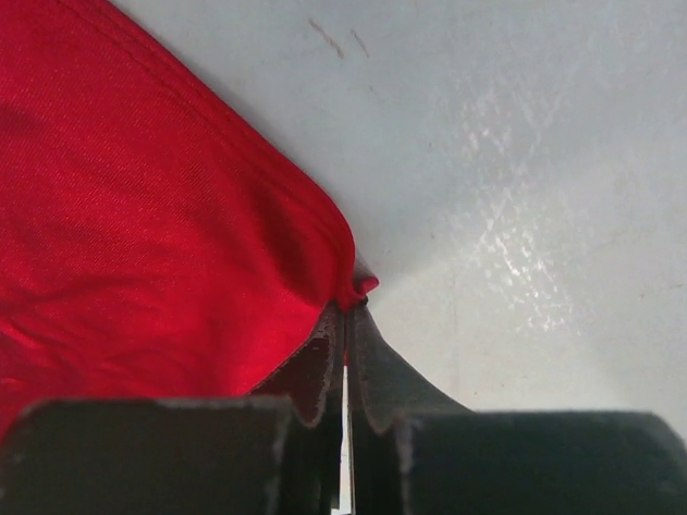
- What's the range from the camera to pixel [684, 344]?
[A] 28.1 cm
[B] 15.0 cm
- B
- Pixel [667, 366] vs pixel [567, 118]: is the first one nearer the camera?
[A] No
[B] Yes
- A
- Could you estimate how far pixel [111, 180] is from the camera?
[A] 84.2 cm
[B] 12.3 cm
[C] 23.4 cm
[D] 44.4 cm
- B
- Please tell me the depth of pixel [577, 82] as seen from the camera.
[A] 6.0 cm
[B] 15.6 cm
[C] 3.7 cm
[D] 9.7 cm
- D
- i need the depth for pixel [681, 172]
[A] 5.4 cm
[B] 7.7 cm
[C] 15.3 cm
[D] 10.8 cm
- D
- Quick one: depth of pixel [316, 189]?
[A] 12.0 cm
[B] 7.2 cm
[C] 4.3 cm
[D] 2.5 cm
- A
